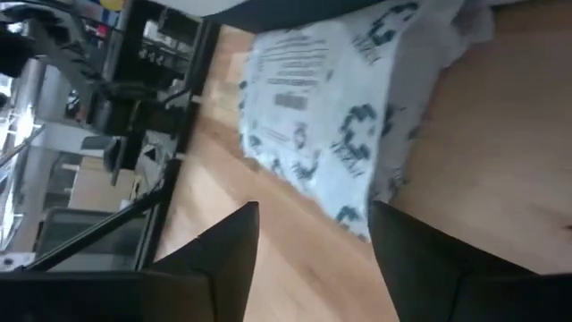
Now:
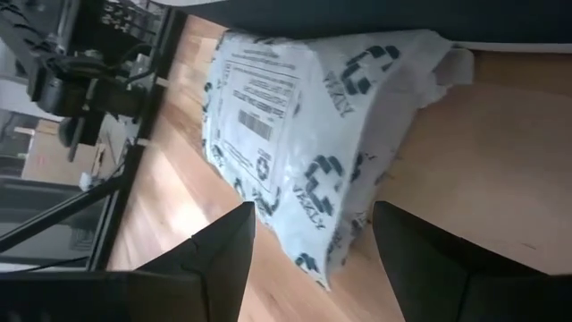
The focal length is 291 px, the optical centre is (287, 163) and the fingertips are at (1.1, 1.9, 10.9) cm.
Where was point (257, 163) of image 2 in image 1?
[294, 135]
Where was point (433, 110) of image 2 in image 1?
[456, 69]
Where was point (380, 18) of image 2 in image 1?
out of view
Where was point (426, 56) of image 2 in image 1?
[444, 6]
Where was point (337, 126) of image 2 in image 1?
[367, 76]
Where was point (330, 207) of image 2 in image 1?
[367, 152]
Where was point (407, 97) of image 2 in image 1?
[431, 50]
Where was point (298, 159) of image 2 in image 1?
[333, 118]
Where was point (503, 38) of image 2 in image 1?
out of view
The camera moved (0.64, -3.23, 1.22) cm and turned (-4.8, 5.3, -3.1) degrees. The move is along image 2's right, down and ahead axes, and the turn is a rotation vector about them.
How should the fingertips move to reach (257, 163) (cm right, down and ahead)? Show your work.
In image 1: (294, 135)
Lens distortion: small
Without the rotation = (294, 135) rotated by (4.8, -5.3, 3.1) degrees = (269, 110)
Shift in y = 110 − 163 = -53 px
Pixels from centre = 110 − 163 = -53 px
Depth = (focal length × move down − pixels from centre × move ahead) ÷ shift = (291 × (-3.23) − (-53) × 1.22) ÷ (-53) = (-939.93 − (-64.66)) ÷ (-53) = -875.27 ÷ (-53) = 16.5 cm
Right of the camera = (x − centre x) × depth ÷ focal length = (257 − 287) × 16.5 ÷ 291 = -1.7 cm
Down from the camera = (y − centre y) × depth ÷ focal length = (163 − 163) × 16.5 ÷ 291 = 0.0 cm
Offset = (right, down, depth) − fingertips = (-1.7, 0.0, 16.5) − (1.1, 1.9, 10.9) = (-2.8, -1.9, 5.6) cm
If I closed now, would that point be between the fingertips? no
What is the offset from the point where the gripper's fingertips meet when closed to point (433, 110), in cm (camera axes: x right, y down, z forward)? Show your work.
In image 1: (456, 69)
Lens distortion: small
Without the rotation = (456, 69) rotated by (4.8, -5.3, 3.1) degrees = (431, 55)
Shift in y = 55 − 110 = -55 px
Pixels from centre = 55 − 163 = -108 px
Depth = (focal length × move down − pixels from centre × move ahead) ÷ shift = (291 × (-3.23) − (-108) × 1.22) ÷ (-55) = (-939.93 − (-131.76)) ÷ (-55) = -808.17 ÷ (-55) = 14.7 cm
Right of the camera = (x − centre x) × depth ÷ focal length = (433 − 287) × 14.7 ÷ 291 = 7.4 cm
Down from the camera = (y − centre y) × depth ÷ focal length = (110 − 163) × 14.7 ÷ 291 = -2.7 cm
Offset = (right, down, depth) − fingertips = (7.4, -2.7, 14.7) − (1.1, 1.9, 10.9) = (6.3, -4.6, 3.8) cm
If I closed now, would that point be between the fingertips? no
